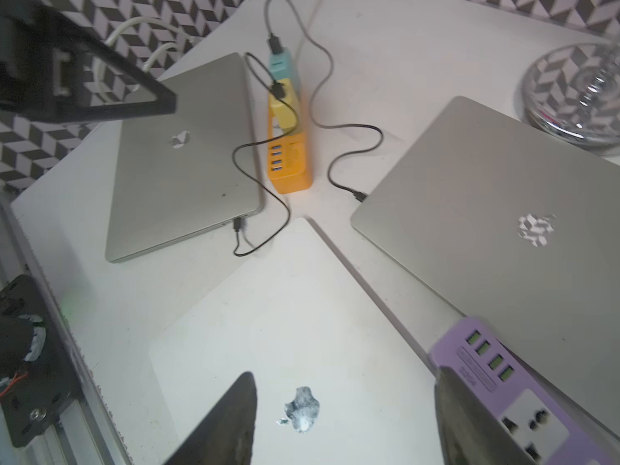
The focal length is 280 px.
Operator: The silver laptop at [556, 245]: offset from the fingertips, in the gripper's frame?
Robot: 21.9 centimeters right, then 4.2 centimeters down, then 15.9 centimeters forward
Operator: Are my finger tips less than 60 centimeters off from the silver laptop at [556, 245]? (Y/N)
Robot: Y
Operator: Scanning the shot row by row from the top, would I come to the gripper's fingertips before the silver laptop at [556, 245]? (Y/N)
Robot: N
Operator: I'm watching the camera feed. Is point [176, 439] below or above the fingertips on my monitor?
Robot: below
